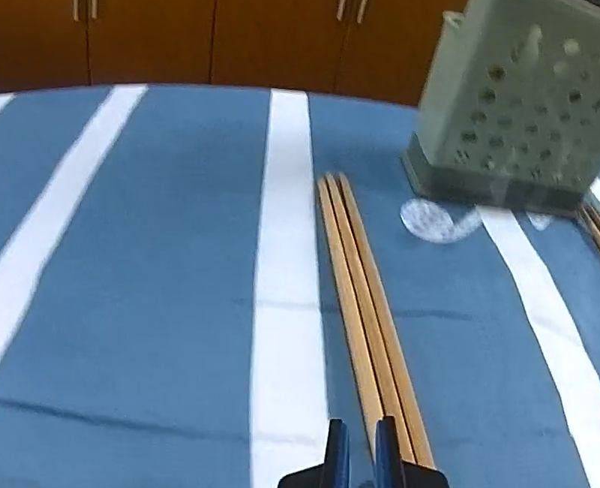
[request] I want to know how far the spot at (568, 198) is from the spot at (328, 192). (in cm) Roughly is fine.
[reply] 17
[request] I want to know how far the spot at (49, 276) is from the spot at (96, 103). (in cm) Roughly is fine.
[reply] 19
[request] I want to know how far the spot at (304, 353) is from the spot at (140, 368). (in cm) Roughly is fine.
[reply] 6
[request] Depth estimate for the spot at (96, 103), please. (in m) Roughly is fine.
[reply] 0.33
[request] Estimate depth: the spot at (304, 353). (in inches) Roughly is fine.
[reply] 7
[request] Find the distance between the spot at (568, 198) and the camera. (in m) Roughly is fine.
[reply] 0.28
